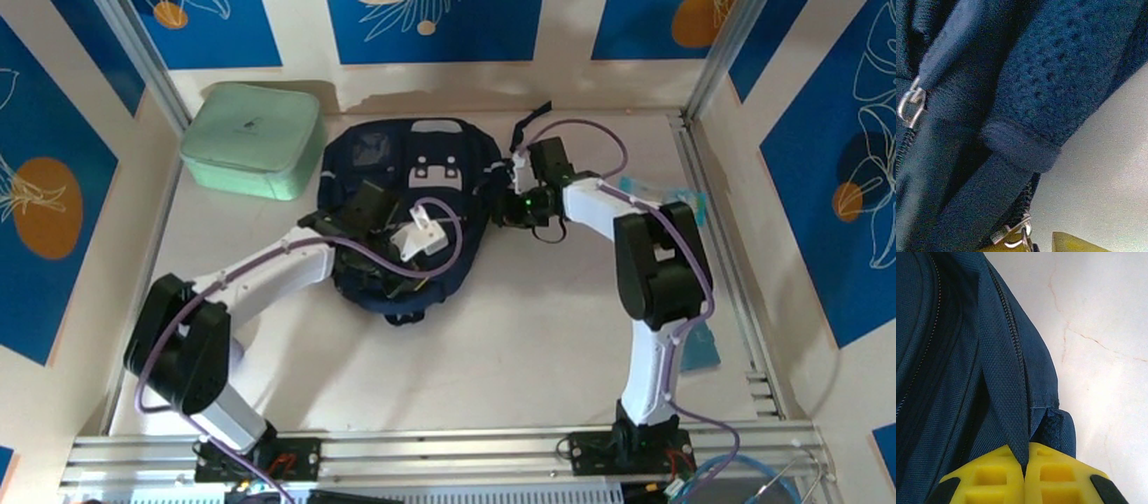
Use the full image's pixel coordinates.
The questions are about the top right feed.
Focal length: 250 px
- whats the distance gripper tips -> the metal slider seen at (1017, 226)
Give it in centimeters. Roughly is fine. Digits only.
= 2
